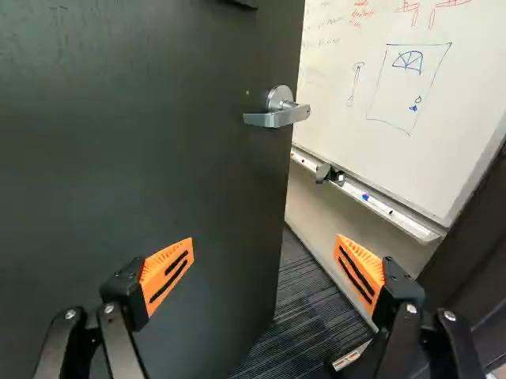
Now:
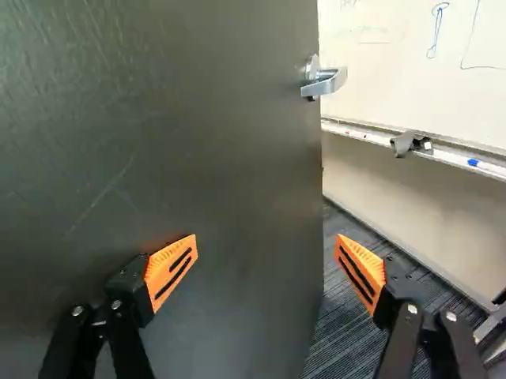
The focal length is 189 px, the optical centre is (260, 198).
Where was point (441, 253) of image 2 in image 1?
hidden
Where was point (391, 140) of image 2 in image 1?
[316, 168]
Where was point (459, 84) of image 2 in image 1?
[364, 131]
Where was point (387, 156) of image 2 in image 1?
[323, 182]
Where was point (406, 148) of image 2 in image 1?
[323, 176]
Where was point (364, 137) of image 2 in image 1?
[301, 161]
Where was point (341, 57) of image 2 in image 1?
hidden
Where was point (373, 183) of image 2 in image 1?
[311, 204]
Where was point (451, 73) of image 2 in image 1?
[359, 121]
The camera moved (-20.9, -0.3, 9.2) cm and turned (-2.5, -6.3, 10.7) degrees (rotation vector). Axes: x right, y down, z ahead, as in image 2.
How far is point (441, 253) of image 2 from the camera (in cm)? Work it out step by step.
In image 1: hidden, so can't triangulate
Depth ≈ 92.3 cm
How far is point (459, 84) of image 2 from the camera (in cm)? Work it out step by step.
In image 1: (364, 131)
Lens distortion: too large to triangulate
Depth ≈ 56.2 cm
